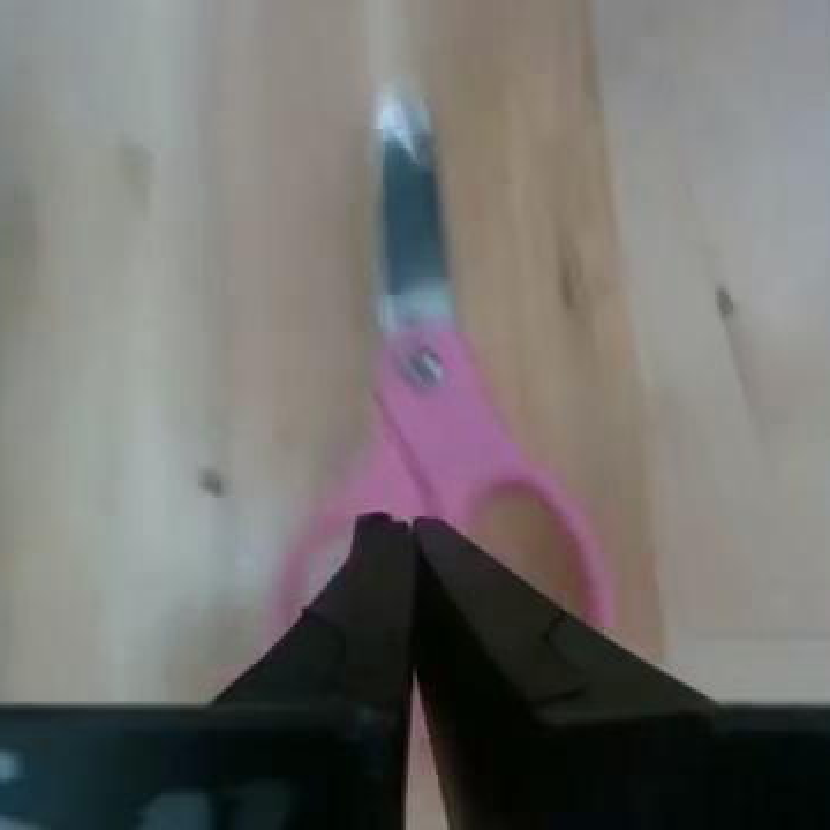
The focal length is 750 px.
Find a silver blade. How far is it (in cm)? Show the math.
Pixel: (416, 298)
Edges: (382, 212), (440, 211)
Size in pixels = √((440 − 382)² + (212 − 211)²) = 58 px
Physical size ≈ 1.0 cm
Depth = focal length × physical size / size in pixels = 750 × 1.0 / 58 = 12.9 cm
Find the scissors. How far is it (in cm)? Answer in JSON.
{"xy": [441, 457], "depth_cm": 12.8}
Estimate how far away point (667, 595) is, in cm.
12.0
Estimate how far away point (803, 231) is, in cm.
12.6
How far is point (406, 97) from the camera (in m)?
0.14
